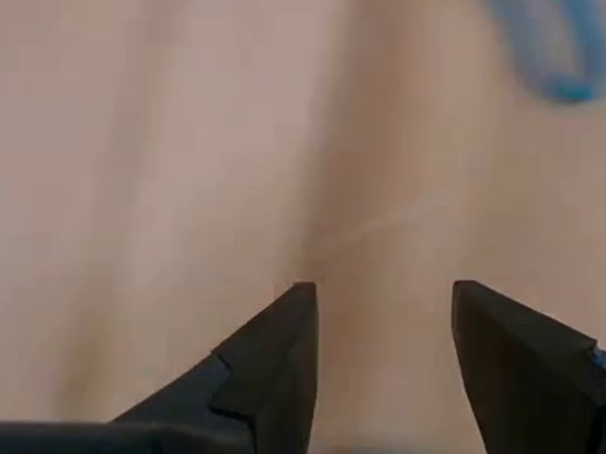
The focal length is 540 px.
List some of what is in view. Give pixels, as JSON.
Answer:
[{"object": "blue band", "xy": [561, 12]}]

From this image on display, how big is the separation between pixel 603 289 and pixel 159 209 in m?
0.12

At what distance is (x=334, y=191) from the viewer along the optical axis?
142 millimetres

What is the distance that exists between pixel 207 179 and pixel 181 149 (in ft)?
0.03

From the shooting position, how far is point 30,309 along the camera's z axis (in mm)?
133

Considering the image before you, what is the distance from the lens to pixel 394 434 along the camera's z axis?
0.14 meters

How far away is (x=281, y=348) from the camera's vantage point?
0.246 ft

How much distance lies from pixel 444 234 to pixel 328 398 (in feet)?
0.17

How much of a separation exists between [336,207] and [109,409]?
75 mm

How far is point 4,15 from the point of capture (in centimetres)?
13.3

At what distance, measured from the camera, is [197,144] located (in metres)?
0.14

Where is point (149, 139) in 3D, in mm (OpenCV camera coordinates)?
(-38, -22, 137)

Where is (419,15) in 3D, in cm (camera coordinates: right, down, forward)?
(3.2, -5.8, 14.6)

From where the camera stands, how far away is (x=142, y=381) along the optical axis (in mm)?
135

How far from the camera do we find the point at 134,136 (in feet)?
0.45
